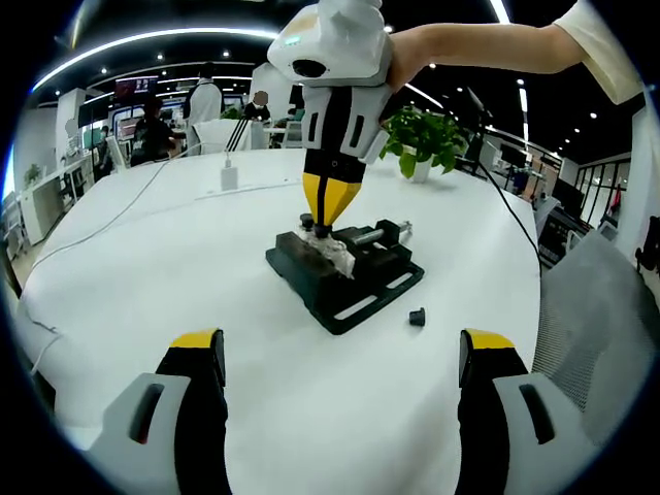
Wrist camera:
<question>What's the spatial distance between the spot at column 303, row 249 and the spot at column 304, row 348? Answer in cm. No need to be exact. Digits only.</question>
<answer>9</answer>
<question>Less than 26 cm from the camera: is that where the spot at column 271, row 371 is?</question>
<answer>Yes</answer>
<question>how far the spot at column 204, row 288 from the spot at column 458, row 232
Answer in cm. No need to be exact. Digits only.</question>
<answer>45</answer>
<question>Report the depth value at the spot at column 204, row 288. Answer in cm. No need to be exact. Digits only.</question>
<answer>19</answer>
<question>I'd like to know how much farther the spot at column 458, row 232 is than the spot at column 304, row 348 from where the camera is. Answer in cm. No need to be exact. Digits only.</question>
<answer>25</answer>
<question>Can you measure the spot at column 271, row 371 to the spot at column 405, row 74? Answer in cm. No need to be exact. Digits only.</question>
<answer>25</answer>
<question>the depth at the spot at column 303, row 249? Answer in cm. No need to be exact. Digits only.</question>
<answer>20</answer>
